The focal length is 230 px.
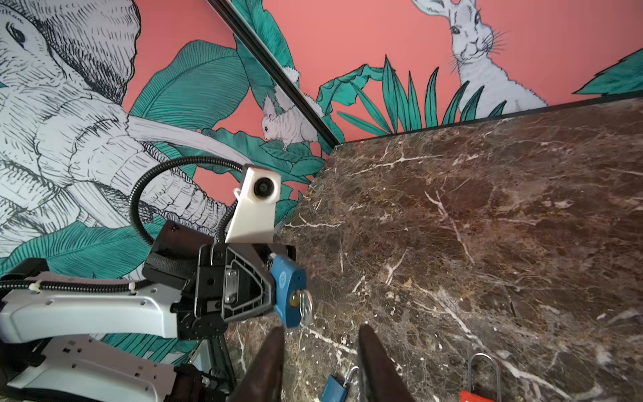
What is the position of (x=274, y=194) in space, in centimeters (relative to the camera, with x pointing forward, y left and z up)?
(23.4, 4.6, 1.3)

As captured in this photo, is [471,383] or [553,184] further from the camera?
[553,184]

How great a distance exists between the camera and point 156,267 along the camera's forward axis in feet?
0.841

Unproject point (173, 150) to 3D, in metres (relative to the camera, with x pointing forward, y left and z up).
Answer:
(0.642, 0.414, 0.154)

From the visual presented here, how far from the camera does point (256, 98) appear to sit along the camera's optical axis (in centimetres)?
75.0

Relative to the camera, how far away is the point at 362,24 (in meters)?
0.486

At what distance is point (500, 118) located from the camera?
43.2 cm

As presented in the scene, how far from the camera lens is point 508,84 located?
1.357 ft

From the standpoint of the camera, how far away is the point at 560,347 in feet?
0.741

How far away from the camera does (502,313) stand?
270 mm

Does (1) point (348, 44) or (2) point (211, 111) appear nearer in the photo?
(1) point (348, 44)

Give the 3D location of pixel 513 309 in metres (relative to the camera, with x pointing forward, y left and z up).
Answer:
(0.266, -0.230, -0.112)

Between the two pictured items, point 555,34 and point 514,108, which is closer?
point 555,34

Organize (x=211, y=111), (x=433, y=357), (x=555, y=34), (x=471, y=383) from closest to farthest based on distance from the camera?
(x=471, y=383) → (x=433, y=357) → (x=555, y=34) → (x=211, y=111)

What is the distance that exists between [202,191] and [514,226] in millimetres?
739

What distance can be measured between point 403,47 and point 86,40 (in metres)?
0.723

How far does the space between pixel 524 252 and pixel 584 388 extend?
134 millimetres

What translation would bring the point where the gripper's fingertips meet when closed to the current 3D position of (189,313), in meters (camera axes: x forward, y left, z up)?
(0.192, 0.164, -0.075)

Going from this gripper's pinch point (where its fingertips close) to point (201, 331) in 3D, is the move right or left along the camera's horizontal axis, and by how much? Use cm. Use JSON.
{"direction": "left", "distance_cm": 15.7}

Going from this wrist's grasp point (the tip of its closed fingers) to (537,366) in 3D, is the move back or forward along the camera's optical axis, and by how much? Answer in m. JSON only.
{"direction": "forward", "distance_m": 0.135}

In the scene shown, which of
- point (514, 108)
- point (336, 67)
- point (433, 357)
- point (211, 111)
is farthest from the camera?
point (211, 111)

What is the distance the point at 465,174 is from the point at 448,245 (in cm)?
13.8

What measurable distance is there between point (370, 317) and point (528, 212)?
27.1 centimetres

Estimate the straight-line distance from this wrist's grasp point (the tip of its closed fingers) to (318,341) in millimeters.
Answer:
379

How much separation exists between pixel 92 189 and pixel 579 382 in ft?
2.953

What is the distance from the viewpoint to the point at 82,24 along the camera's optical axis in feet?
1.705

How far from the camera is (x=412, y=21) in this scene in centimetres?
42.8
